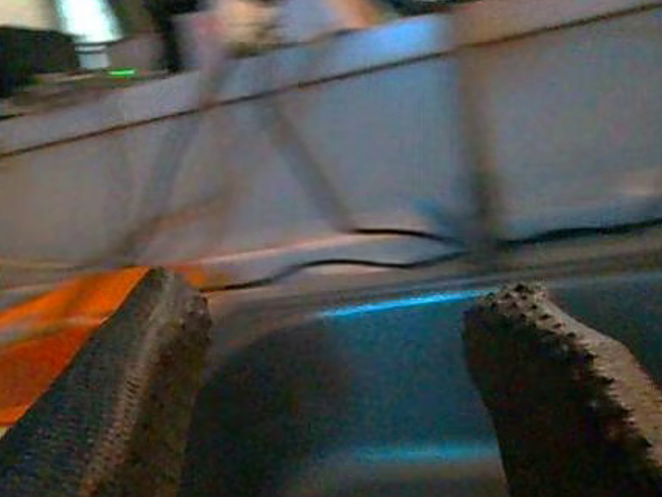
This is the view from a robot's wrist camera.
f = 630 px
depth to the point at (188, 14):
65 centimetres
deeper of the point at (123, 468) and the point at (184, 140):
The point at (184, 140)
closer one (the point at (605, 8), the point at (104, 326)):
The point at (104, 326)
